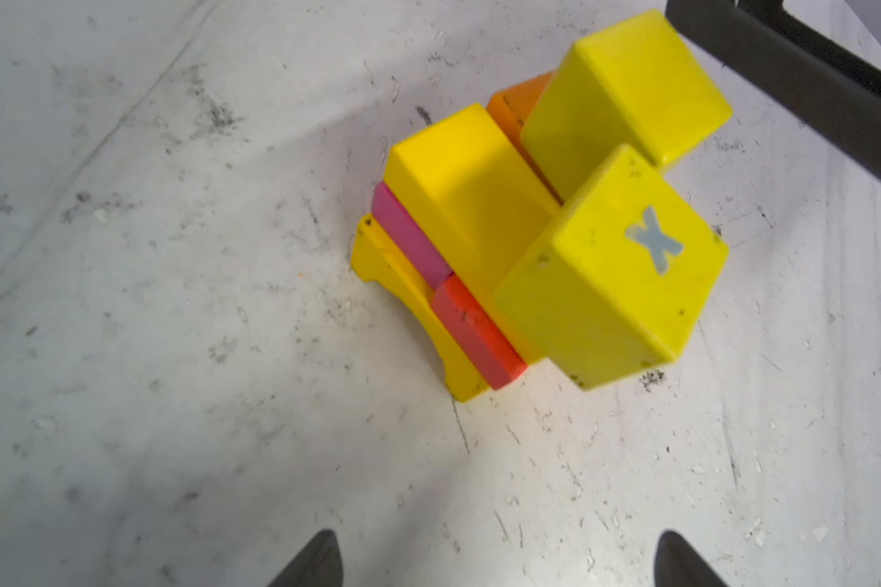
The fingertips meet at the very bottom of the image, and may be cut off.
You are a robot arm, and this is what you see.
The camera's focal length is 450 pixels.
- In the photo, does the yellow block at (610, 313) appear to the left of the hand?
- No.
- What is the Euclidean distance from the gripper fingertips to the pink block at (392, 216) (centimeters)? A rough figure will do.
- It measures 8 centimetres.
- Need to align with the orange block at (482, 340): what's my horizontal and vertical correction (centimeters)? A rough figure will do.
- Move 0 centimetres left and 3 centimetres up to align with the orange block at (482, 340).
- The orange block at (482, 340) — how far ahead of the fingertips along the approach axis (centimeters)? A rough figure will do.
- 4 centimetres from the fingertips.
- How far sideways, vertically and forward or back is the yellow cube at (464, 183) from the tool tip (centimeters)? A rough figure will do.
- 1 centimetre left, 6 centimetres up and 4 centimetres forward.
- Give the up/down error between the gripper's forward axis and the yellow block at (610, 313), measured in the wrist camera view. Use centimeters. A rough figure will do.
- About 5 centimetres up.
